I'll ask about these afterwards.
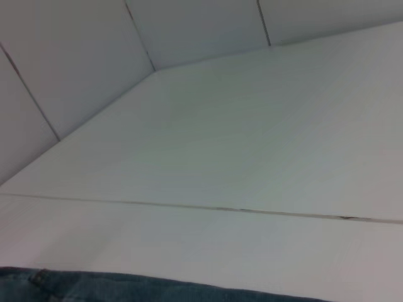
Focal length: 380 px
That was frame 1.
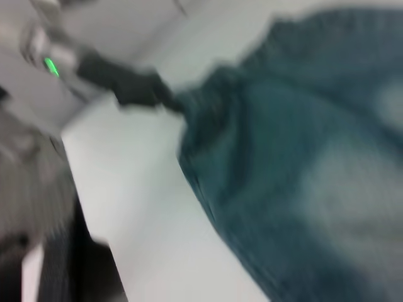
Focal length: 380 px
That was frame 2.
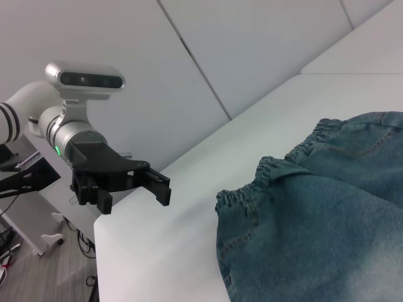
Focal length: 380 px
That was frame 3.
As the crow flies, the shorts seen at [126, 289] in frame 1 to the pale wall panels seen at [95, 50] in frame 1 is 751 millimeters.
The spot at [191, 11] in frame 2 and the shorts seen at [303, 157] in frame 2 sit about 546 millimeters from each other.
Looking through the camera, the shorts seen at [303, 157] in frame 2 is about 385 millimeters away.
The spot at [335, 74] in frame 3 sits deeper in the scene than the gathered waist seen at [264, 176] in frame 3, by 272 millimeters.
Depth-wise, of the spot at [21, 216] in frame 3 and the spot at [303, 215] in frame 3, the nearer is the spot at [303, 215] in frame 3.
